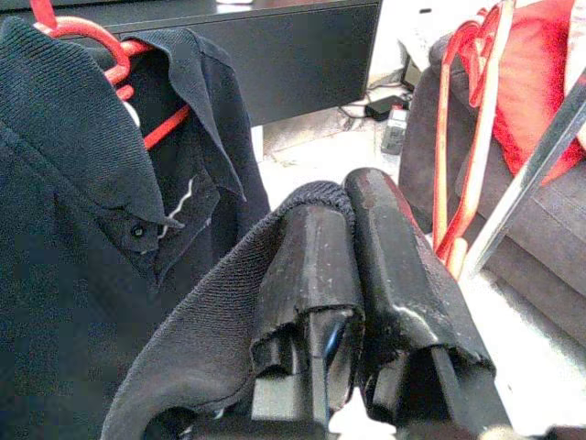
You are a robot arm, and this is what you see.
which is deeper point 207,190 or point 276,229 point 207,190
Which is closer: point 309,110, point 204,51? point 204,51
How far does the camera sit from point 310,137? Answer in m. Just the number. 1.390
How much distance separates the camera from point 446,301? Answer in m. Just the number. 0.062
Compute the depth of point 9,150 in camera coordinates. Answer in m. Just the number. 0.163
